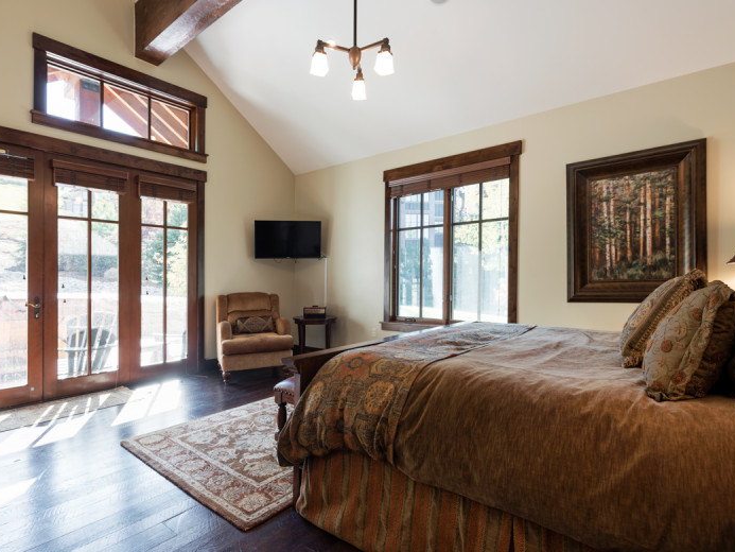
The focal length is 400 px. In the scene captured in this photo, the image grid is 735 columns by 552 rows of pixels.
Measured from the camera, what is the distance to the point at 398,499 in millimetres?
1525

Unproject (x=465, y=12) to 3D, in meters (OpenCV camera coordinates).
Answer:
(0.77, -2.08, 3.16)

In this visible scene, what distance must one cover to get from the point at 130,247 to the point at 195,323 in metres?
1.10

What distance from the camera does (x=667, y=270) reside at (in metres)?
3.22

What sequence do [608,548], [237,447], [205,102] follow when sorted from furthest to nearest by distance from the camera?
[205,102] > [237,447] > [608,548]

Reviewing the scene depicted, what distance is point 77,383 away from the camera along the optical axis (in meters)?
3.69

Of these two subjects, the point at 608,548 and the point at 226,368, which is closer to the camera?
the point at 608,548

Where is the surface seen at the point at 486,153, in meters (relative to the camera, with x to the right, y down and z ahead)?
(1.21, -1.26, 4.12)

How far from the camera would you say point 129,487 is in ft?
6.86

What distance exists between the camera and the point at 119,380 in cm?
397

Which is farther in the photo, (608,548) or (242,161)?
(242,161)

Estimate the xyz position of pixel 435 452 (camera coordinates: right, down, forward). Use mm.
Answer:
(229, 599, 1357)

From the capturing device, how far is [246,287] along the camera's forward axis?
17.0ft

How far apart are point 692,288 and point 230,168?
4715 millimetres

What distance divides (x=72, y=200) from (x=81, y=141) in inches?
22.1

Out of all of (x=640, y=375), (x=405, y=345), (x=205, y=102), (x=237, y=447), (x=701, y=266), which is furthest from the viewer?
(x=205, y=102)

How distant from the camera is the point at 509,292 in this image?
3.96 meters

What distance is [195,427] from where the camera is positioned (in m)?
2.92

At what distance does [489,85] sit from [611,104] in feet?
3.39

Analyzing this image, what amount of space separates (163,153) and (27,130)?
3.86 ft

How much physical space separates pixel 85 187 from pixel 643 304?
4.46 meters

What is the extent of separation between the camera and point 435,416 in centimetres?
138

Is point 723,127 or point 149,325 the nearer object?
point 723,127
